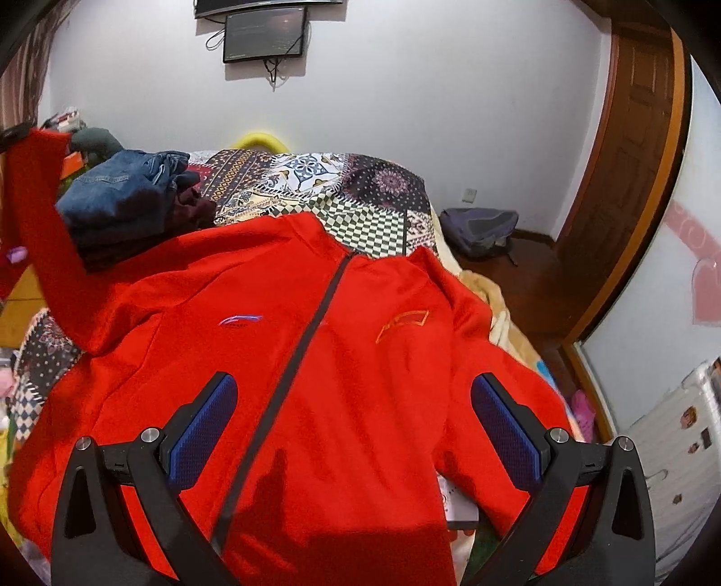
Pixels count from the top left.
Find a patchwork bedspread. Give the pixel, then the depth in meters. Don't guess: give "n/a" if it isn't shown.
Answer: 361,189, 0.657 m
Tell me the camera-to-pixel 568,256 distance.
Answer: 1.569 m
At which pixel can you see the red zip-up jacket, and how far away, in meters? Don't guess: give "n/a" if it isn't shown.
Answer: 361,325, 0.321 m
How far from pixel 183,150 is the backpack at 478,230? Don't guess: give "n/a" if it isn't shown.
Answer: 1.742 m
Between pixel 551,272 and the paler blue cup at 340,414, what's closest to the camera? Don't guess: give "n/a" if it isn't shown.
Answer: n/a
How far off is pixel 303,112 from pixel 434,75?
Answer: 0.723 m
